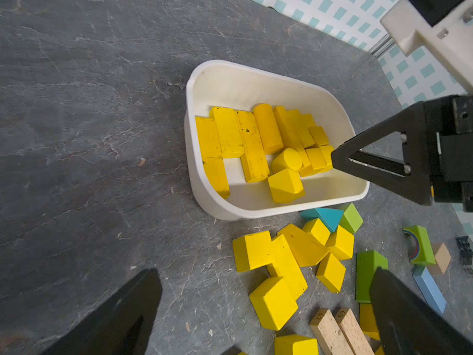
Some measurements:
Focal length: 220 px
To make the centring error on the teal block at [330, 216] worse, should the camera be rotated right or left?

left

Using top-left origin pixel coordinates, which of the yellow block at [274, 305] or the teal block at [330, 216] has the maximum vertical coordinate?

the yellow block

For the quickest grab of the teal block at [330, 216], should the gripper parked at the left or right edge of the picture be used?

right

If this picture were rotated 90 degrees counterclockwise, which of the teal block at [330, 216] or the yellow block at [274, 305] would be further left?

the teal block

